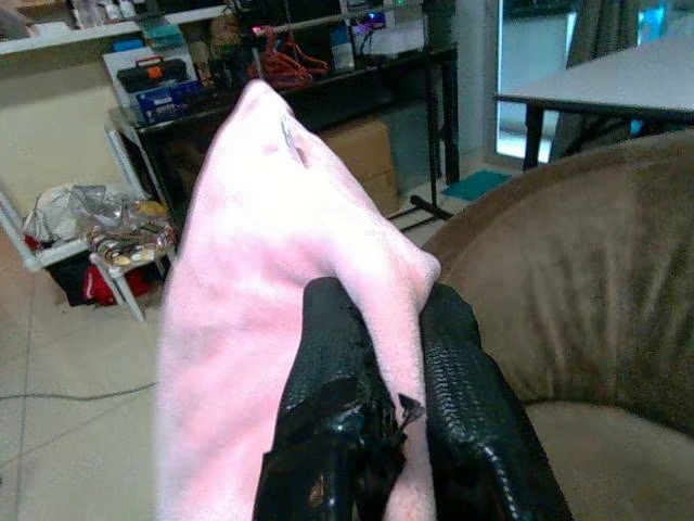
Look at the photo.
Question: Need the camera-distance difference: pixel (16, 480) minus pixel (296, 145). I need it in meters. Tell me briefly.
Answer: Pixel (16, 480) is 1.048 m farther back.

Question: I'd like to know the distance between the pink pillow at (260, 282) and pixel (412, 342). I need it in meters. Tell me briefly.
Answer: Approximately 0.062 m.

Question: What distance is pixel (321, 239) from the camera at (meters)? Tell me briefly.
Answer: The camera is 0.094 m from pixel (321, 239).

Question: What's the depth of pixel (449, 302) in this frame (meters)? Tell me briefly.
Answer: That's 0.080 m.

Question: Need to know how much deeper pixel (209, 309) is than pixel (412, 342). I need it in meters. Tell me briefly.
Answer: The gap is 0.077 m.

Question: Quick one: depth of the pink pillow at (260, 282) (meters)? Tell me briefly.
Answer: About 0.117 m.

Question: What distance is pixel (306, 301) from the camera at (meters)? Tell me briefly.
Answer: That's 0.087 m.

